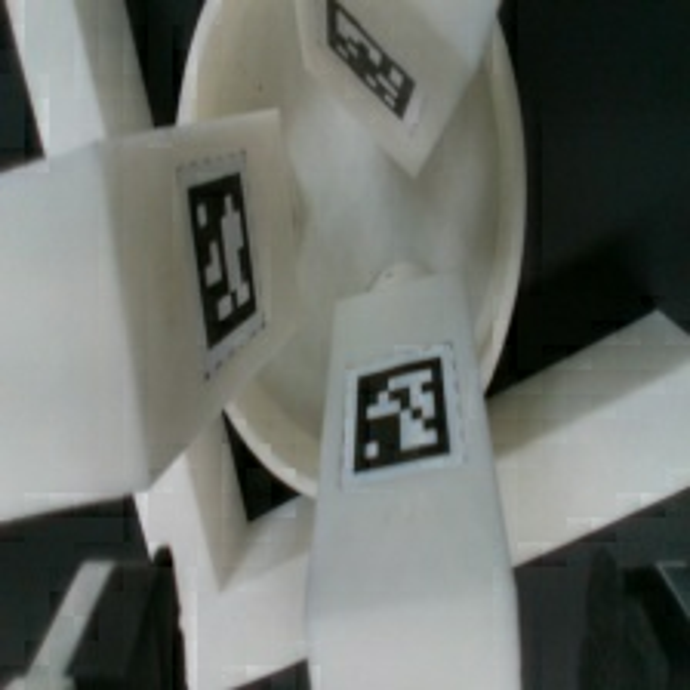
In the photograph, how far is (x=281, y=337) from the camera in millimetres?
135

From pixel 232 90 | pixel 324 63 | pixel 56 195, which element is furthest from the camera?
pixel 232 90

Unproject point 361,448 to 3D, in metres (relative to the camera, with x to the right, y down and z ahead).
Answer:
(0.003, 0.013, 0.103)

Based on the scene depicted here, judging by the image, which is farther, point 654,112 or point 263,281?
point 654,112

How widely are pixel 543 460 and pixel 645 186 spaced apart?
0.063m

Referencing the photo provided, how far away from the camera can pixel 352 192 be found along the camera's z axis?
157 mm

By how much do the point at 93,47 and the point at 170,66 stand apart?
2.7 cm

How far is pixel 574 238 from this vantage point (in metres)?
0.160

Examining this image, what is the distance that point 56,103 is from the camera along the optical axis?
0.475 ft

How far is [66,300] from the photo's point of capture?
3.41 inches

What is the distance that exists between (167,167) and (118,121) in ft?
0.211

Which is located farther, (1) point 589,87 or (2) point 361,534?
(1) point 589,87

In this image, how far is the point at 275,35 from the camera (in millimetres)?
150

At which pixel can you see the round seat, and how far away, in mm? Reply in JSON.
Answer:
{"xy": [494, 232], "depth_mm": 144}

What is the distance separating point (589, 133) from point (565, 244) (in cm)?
2.1

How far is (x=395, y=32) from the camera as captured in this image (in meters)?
0.082

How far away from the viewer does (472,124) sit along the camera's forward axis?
0.478 feet

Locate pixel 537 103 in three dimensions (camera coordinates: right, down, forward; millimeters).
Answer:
(60, -42, 156)
